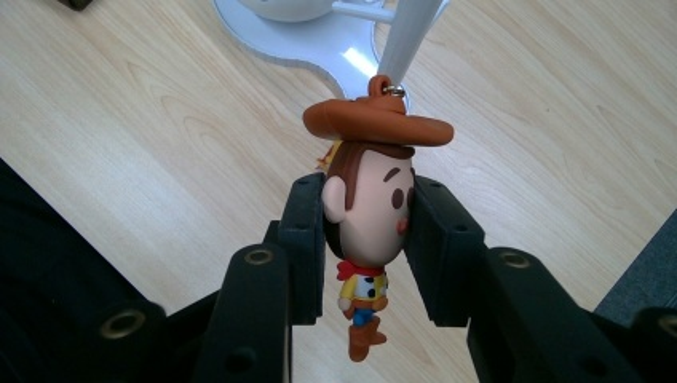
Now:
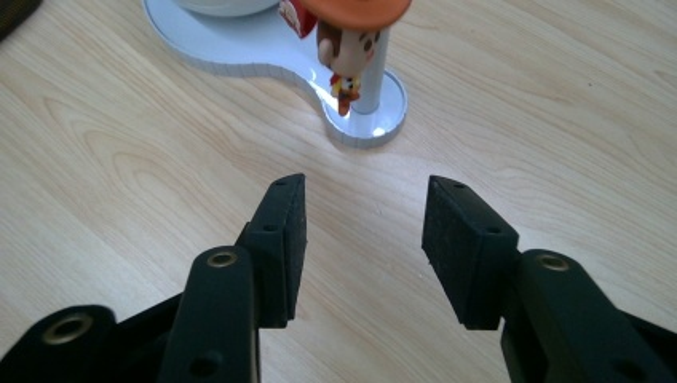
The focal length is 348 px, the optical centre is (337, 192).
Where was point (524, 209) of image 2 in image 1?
[476, 198]
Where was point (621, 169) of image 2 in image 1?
[550, 178]
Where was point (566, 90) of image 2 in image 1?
[529, 112]
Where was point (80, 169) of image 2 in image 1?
[159, 126]
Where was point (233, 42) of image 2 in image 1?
[282, 38]
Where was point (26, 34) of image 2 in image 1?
[108, 0]
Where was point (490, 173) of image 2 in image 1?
[459, 169]
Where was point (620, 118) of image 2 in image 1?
[561, 140]
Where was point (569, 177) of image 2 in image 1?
[513, 179]
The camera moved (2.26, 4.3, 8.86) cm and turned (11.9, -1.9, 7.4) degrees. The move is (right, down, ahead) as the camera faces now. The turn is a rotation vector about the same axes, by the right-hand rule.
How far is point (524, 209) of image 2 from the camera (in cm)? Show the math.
Match in image 1: (476, 198)
Lens distortion: small
Corrected for the turn = (476, 198) rotated by (-11.9, 1.9, -7.4) degrees = (497, 252)
Shift in y = 252 - 209 = 43 px
Pixels from centre = 252 - 192 = 60 px
Depth = (focal length * move down - pixels from centre * move ahead) / shift = (348 * 4.3 - 60 * 8.86) / 43 = (1496.4 - 531.6) / 43 = 964.8 / 43 = 22.4 cm
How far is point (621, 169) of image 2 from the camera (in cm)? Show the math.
Match in image 1: (550, 178)
Lens distortion: small
Corrected for the turn = (550, 178) rotated by (-11.9, 1.9, -7.4) degrees = (568, 222)
Shift in x = 568 - 621 = -53 px
Pixels from centre = 568 - 337 = 231 px
Depth = (focal length * move right - pixels from centre * move ahead) / shift = (348 * 2.26 - 231 * 8.86) / (-53) = (786.48 - 2046.66) / (-53) = -1260.18 / (-53) = 23.8 cm
